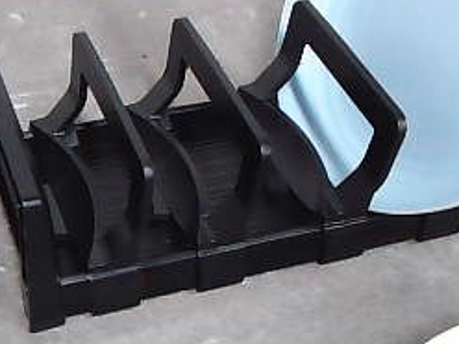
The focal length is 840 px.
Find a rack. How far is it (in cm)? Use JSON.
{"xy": [148, 200], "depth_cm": 35.4}
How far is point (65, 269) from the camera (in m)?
0.380
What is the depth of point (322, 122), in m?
0.457
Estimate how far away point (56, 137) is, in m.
0.426
